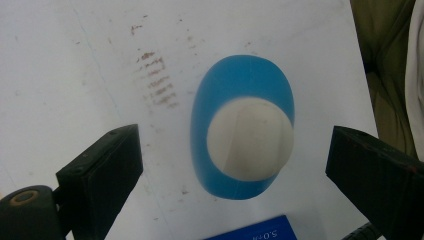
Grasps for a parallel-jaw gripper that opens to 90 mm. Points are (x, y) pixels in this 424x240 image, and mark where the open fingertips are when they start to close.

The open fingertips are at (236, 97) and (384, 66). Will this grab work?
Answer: No

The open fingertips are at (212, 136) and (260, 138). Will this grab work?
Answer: No

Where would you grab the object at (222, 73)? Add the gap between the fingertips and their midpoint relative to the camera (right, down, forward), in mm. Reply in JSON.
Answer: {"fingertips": [[175, 134], [297, 140]], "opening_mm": 59, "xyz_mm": [12, 8, 105]}

